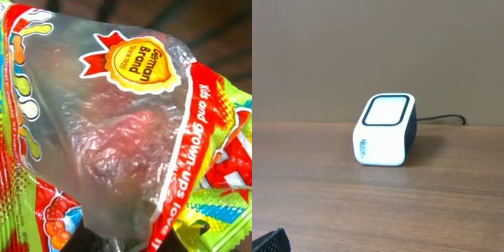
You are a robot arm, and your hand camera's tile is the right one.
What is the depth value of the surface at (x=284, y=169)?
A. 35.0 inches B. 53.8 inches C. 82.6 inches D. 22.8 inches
D
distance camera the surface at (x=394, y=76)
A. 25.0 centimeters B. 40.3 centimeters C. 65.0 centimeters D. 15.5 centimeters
C
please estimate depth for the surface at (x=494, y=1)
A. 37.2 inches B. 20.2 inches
B
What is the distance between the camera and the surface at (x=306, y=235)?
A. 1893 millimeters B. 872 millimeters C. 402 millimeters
C
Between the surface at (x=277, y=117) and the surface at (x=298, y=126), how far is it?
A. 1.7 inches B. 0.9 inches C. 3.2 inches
C
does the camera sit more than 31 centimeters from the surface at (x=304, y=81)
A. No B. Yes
B
